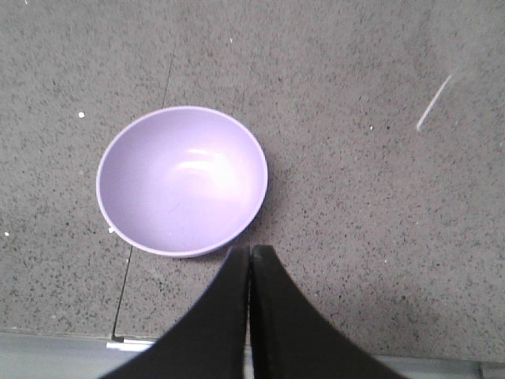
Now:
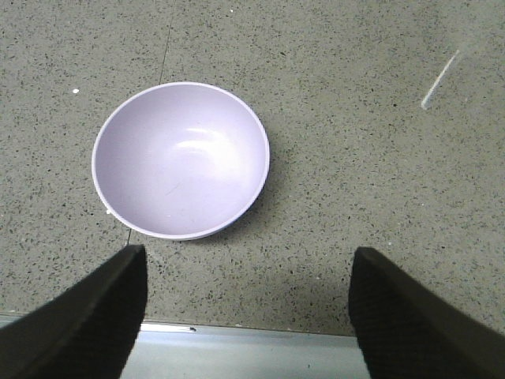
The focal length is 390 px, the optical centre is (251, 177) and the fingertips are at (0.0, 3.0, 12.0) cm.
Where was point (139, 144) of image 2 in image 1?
[141, 165]
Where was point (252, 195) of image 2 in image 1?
[251, 214]
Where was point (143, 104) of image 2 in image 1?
[146, 127]
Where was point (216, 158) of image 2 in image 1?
[216, 178]
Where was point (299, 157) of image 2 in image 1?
[296, 177]
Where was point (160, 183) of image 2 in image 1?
[162, 202]
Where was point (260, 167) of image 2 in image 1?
[259, 187]
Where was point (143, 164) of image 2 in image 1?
[145, 184]
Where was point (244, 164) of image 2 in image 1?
[242, 184]
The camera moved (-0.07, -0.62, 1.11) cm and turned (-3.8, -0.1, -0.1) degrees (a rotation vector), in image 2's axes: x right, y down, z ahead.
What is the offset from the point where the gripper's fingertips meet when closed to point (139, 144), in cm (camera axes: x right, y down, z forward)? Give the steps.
Same point in image 1: (141, 165)
Lens distortion: small
Without the rotation = (141, 165) rotated by (3.8, 0.1, 0.1) degrees = (141, 139)
Shift in y = 139 − 144 = -5 px, too small to triangulate
Depth by eye ≈ 33.6 cm
Right of the camera = (x − centre x) × depth ÷ focal length = (139 − 251) × 33.6 ÷ 390 = -9.6 cm
Down from the camera = (y − centre y) × depth ÷ focal length = (144 − 177) × 33.6 ÷ 390 = -2.8 cm
From the fingertips = (right, down, depth) − fingertips = (-9.6, -2.8, 33.6) − (0.0, 3.0, 12.0) = (-9.6, -5.8, 21.6) cm
Between the fingers? no
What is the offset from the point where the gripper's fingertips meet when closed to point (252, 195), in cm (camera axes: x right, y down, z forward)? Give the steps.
Same point in image 1: (251, 214)
Lens distortion: small
Without the rotation = (251, 214) rotated by (3.8, 0.1, 0.1) degrees = (252, 188)
Shift in y = 188 − 195 = -7 px, too small to triangulate
Depth by eye ≈ 28.6 cm
Right of the camera = (x − centre x) × depth ÷ focal length = (252 − 251) × 28.6 ÷ 390 = 0.1 cm
Down from the camera = (y − centre y) × depth ÷ focal length = (195 − 177) × 28.6 ÷ 390 = 1.3 cm
From the fingertips = (right, down, depth) − fingertips = (0.1, 1.3, 28.6) − (0.0, 3.0, 12.0) = (0.1, -1.7, 16.6) cm
Between the fingers? no
